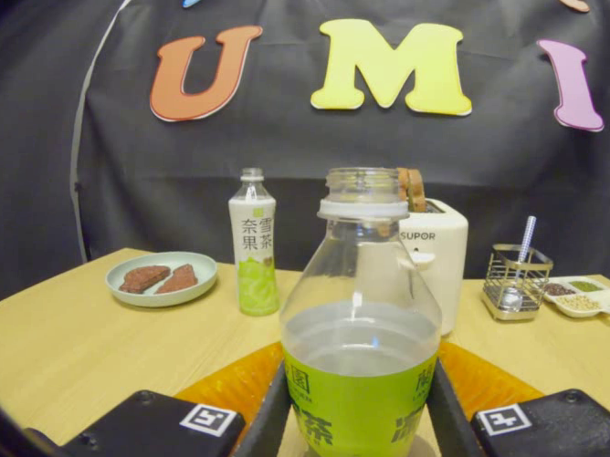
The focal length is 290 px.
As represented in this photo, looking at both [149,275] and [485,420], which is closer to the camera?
[485,420]

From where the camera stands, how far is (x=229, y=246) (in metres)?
0.668

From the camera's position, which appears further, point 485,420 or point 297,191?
point 297,191

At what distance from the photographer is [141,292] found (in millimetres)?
438

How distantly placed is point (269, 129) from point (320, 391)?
23.90 inches

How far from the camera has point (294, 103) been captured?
0.587 metres

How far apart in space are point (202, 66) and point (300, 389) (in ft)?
2.638

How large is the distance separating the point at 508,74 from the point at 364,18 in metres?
0.379

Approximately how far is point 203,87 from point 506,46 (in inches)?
29.99

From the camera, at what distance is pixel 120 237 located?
0.748 m

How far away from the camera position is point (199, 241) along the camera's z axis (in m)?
0.683

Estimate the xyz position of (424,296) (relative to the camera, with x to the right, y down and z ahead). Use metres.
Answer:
(0.045, 0.031, 0.104)

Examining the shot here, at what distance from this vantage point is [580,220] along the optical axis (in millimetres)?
466

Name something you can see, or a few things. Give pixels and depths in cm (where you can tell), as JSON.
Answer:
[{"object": "green label", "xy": [360, 416], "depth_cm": 9.0}, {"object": "pale wooden table", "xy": [71, 347]}]

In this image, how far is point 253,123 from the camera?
0.611m

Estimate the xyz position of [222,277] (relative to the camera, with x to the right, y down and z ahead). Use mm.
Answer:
(-169, 112, 569)

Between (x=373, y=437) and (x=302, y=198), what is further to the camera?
(x=302, y=198)

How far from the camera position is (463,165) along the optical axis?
20.71 inches
